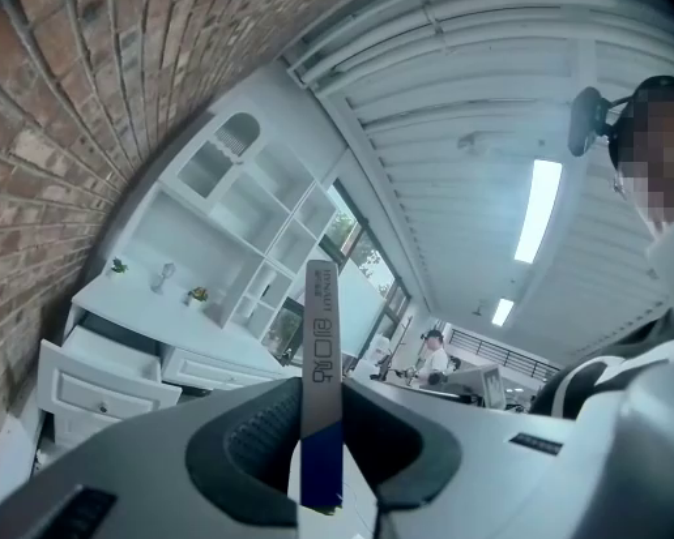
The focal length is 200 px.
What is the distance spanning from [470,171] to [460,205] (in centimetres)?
48.2

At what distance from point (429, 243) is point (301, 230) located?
2314 millimetres

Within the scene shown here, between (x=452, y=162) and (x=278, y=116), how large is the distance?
1.618m

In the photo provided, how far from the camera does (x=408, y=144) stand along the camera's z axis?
1.787 meters

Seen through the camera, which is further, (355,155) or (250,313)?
(355,155)

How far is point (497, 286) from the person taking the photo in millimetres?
2798

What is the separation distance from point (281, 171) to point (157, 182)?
0.871m

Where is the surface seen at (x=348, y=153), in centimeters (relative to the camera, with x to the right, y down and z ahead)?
(12.9, -120.4, 190.5)

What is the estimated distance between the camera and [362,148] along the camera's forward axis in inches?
74.05

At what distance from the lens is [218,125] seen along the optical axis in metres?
0.785

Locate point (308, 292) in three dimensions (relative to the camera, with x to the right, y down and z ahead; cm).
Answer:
(-1.7, 1.4, 11.5)

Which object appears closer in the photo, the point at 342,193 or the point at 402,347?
the point at 342,193

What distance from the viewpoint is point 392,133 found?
176.4cm

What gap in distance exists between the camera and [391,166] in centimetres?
213.2

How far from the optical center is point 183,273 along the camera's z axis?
104.7 centimetres

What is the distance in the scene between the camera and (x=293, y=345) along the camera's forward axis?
2.204m

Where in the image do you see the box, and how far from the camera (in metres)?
(321, 342), 0.103 metres

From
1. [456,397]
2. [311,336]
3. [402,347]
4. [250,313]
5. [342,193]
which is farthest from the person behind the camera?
[402,347]
